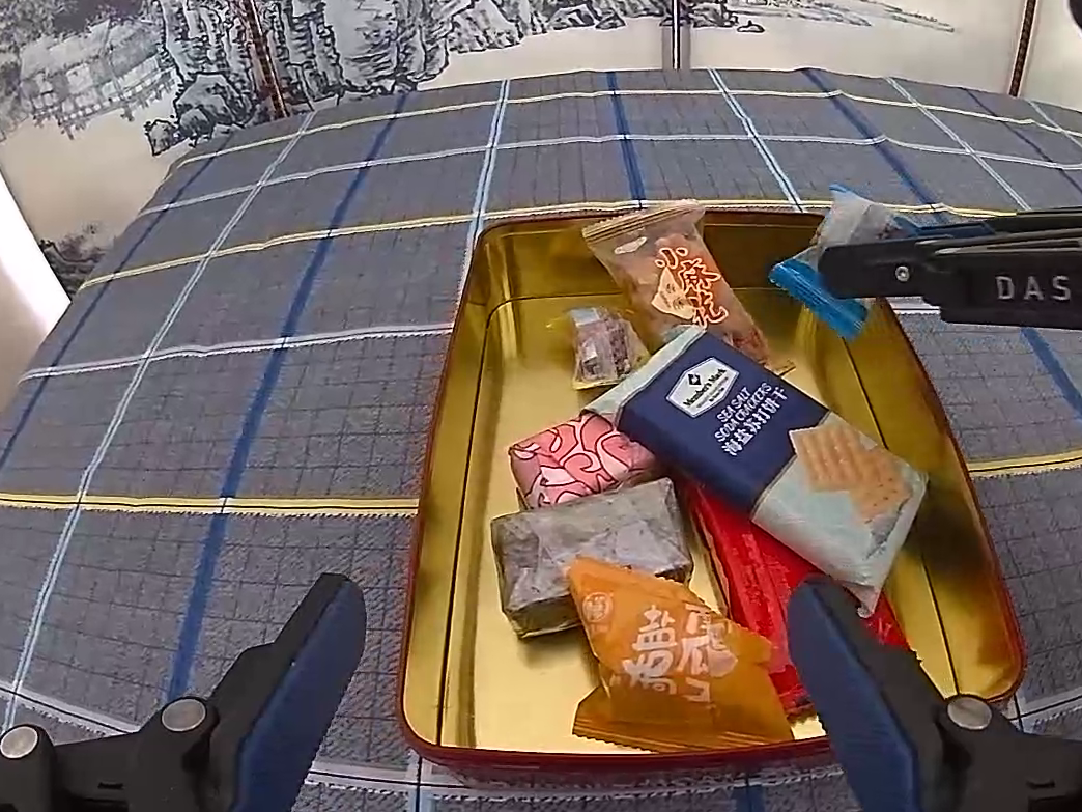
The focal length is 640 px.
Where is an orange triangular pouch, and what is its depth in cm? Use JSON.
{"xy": [675, 658], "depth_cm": 15.7}
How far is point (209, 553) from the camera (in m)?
0.237
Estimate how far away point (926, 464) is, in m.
0.209
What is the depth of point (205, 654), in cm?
20.5
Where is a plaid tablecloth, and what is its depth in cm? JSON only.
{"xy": [198, 372], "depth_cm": 31.4}
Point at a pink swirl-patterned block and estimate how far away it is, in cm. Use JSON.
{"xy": [576, 466], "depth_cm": 22.3}
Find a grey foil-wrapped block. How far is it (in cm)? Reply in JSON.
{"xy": [594, 544], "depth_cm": 19.9}
